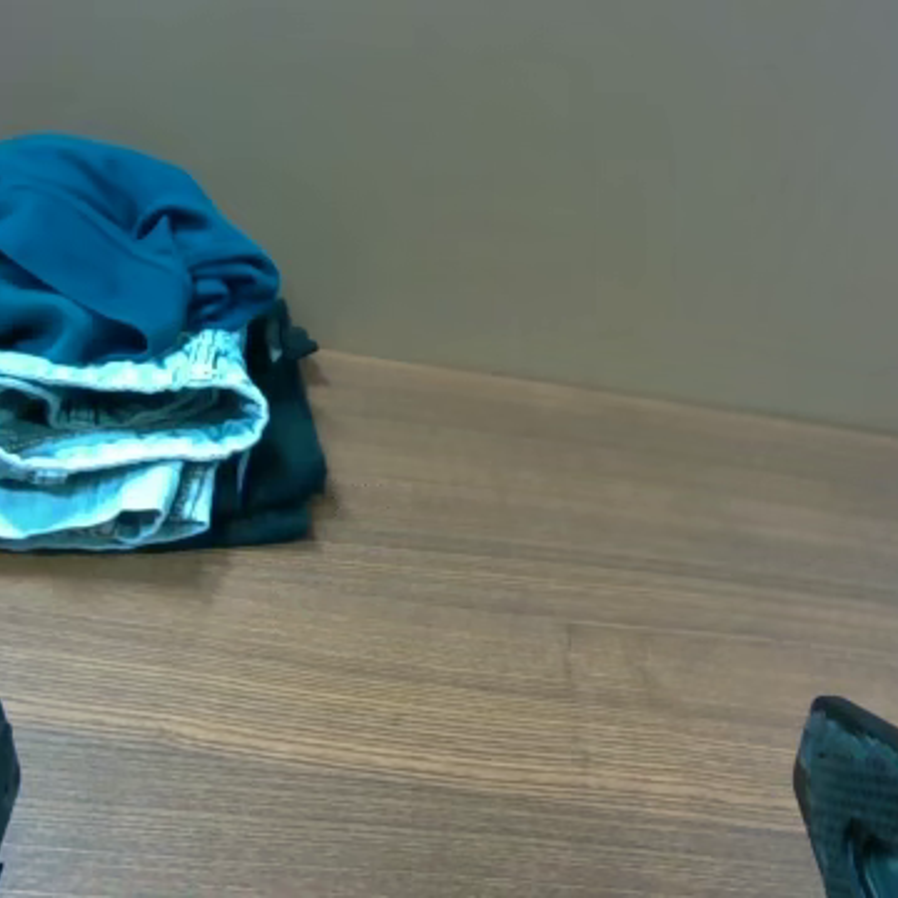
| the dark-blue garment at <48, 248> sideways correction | Left 18.3 cm. |
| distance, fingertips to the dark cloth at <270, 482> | 32.8 cm. |
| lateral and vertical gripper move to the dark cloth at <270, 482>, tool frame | Left 7.3 cm, then down 12.5 cm. |
